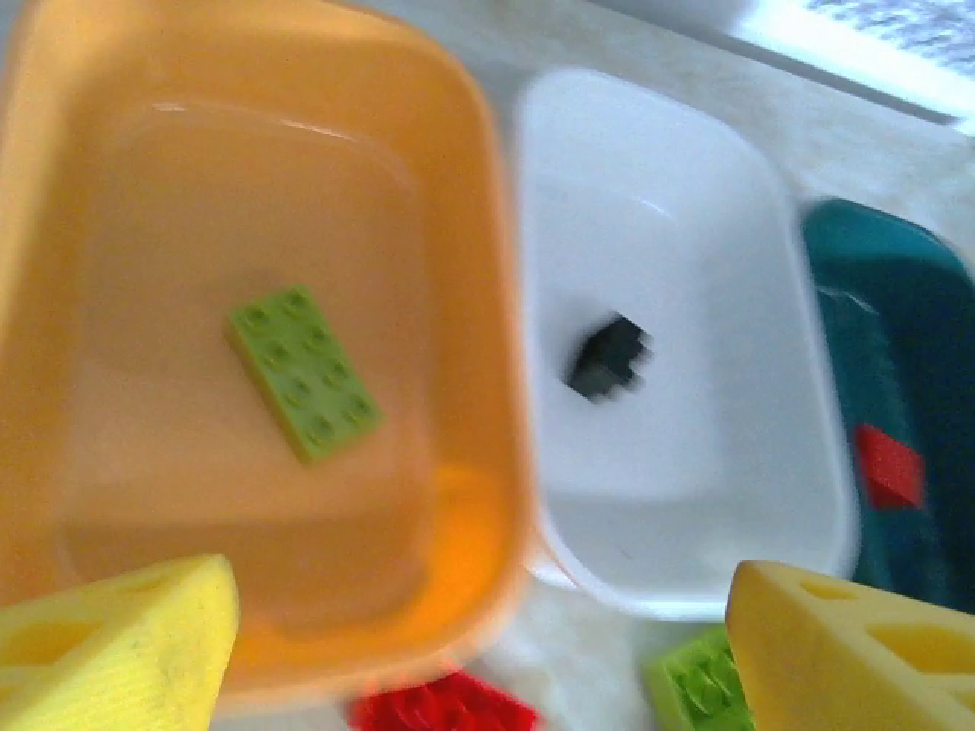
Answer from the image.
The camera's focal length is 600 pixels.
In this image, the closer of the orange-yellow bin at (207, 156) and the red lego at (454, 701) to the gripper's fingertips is the red lego.
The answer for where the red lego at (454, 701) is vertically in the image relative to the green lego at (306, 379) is down.
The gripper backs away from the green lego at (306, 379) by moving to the right.
